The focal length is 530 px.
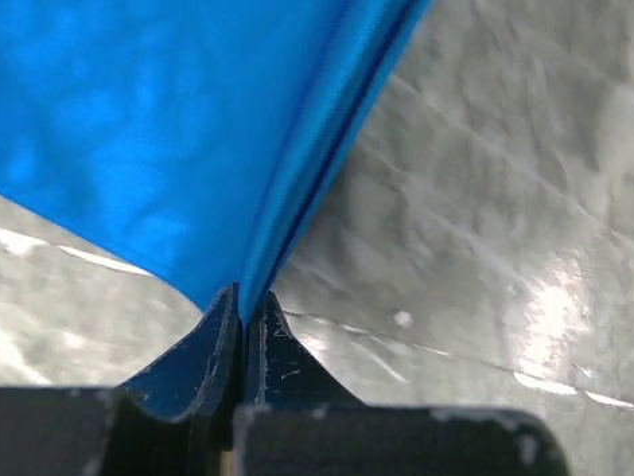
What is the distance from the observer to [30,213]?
210 millimetres

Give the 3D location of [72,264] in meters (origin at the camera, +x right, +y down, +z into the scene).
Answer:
(-0.101, 0.011, 0.210)

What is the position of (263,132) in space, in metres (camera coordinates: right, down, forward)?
(-0.019, -0.037, 0.184)

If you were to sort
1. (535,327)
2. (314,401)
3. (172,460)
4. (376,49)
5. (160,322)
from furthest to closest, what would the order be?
1. (160,322)
2. (535,327)
3. (376,49)
4. (314,401)
5. (172,460)

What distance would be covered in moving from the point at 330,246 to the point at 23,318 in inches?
5.44

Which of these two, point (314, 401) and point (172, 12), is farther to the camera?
point (172, 12)

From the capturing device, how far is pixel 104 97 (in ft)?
0.628

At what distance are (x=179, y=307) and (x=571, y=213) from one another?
0.468ft

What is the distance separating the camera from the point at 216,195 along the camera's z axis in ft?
0.628

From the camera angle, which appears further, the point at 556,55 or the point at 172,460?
the point at 556,55

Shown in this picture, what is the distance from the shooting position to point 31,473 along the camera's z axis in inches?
1.15

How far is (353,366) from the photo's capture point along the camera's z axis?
0.639 ft

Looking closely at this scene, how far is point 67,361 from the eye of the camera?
21.6 centimetres

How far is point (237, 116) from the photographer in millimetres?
185

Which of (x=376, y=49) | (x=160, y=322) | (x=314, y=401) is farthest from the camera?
(x=160, y=322)

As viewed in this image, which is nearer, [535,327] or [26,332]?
[535,327]

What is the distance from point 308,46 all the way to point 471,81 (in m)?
0.054

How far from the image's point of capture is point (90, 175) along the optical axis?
197mm

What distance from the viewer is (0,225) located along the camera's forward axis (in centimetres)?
21.3

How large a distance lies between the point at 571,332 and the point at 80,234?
183mm

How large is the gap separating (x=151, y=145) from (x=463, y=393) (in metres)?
0.144

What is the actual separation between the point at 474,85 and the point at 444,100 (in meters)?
0.010

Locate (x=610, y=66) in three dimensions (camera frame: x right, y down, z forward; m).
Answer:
(0.089, -0.052, 0.168)
